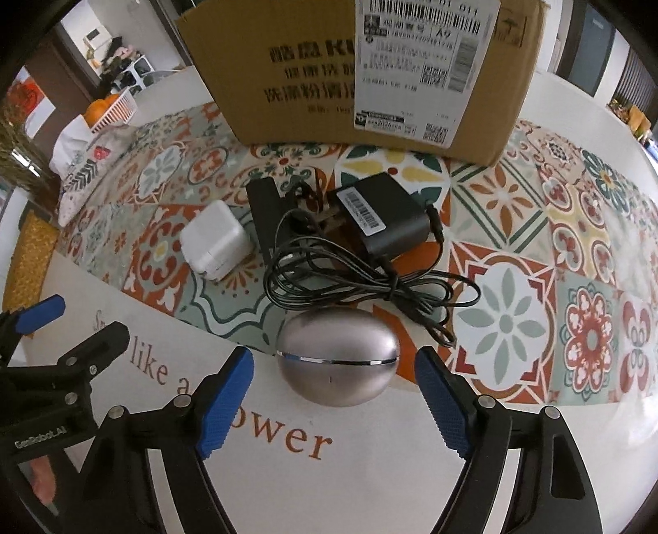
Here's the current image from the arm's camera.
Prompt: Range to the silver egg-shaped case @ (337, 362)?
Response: 11.4 cm

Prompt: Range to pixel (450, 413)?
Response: 7.4 cm

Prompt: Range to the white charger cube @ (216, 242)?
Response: 14.7 cm

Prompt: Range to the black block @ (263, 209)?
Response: 15.1 cm

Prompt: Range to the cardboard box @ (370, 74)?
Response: 11.7 cm

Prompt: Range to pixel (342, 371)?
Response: 11.3 cm

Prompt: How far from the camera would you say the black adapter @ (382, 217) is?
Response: 13.0 cm

